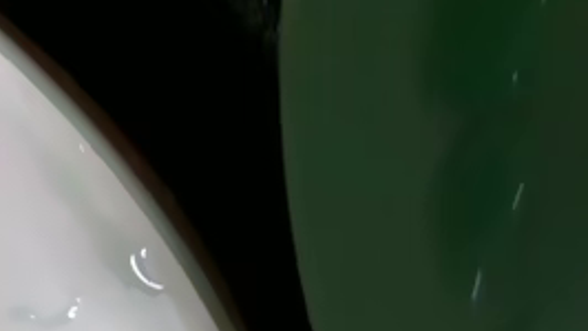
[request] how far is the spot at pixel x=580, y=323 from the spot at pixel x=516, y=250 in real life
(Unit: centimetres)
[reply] 1.2 centimetres
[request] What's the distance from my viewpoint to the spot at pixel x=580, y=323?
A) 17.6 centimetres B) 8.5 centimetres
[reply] B)
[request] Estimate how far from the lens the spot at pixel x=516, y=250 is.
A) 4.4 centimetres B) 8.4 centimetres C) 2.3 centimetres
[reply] B)
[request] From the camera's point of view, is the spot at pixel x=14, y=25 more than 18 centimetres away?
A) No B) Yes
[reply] A)
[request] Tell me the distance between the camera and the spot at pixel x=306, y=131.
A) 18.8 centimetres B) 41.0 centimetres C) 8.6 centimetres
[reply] C)
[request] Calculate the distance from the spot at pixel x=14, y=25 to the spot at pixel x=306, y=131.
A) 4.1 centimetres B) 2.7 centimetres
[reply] A)
